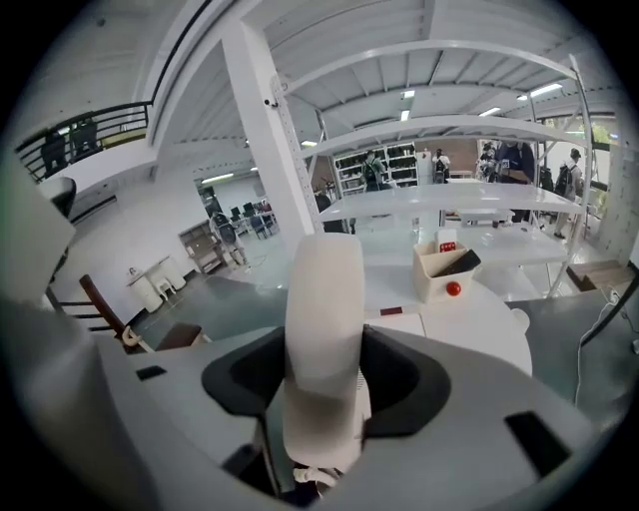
The z-distance from the camera to the surface at (277, 281) is 2.42 metres.
From where the picture was taken, the surface at (219, 194) is about 4.57 metres away.
The surface at (236, 255) has a depth from the camera of 3.44 metres.
From the viewpoint of this photo, the surface at (336, 114) is 2.90 metres away.
Of the surface at (387, 217) and the surface at (239, 178), the camera is farther from the surface at (239, 178).
